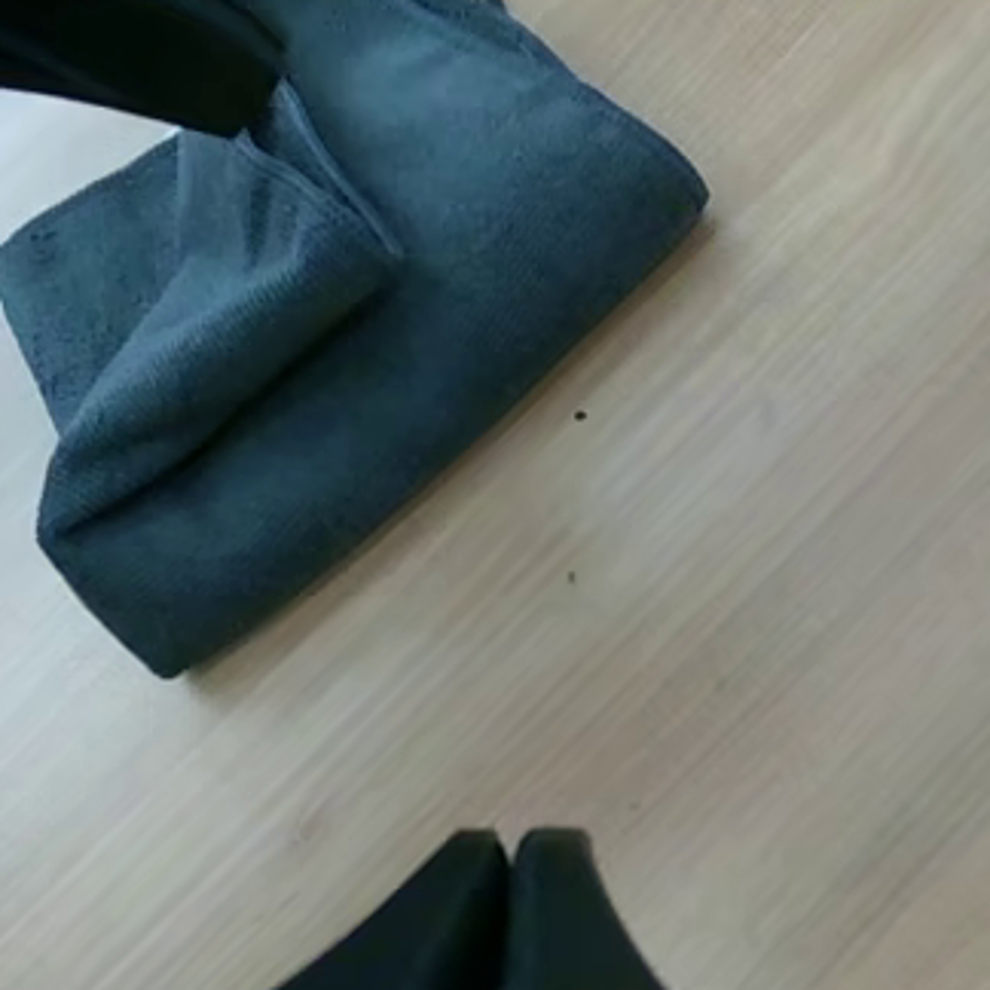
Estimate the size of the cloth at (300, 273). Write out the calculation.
True span ≈ 20.5 cm
Edges: (40, 533), (537, 37)
Span in the image = √((537 - 40)² + (533 - 37)²) = 702 px
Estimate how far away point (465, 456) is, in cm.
33.7
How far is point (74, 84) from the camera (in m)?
0.206
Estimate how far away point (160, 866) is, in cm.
30.7
